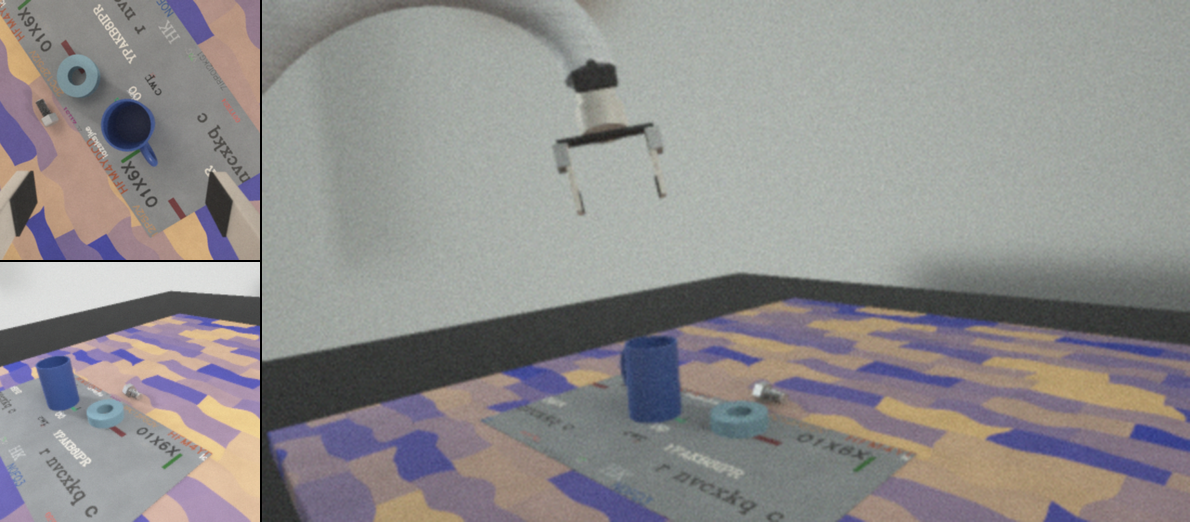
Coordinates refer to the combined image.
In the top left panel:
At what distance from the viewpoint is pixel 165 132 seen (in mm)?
405

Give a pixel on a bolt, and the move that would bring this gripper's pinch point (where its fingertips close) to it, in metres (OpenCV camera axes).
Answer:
[46,114], offset (-0.137, -0.059, 0.272)

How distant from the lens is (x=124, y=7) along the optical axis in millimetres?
403

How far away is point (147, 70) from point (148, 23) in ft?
0.250

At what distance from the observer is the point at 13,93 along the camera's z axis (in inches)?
17.19

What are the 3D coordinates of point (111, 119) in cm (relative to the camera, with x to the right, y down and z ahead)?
(-2.8, -1.7, 36.7)

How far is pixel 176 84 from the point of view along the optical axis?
39.8 centimetres

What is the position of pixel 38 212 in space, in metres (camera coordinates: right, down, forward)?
(-0.168, 0.151, 0.442)

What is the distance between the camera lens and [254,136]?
1.272 ft

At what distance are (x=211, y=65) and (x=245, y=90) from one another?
6.5cm

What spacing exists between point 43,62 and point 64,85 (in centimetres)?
6.7

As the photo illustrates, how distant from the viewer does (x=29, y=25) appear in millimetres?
425

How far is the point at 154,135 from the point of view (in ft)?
1.336

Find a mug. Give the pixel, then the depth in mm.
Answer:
(129,128), 408 mm

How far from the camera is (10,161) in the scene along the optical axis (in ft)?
1.459

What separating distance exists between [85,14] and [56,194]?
31.8cm
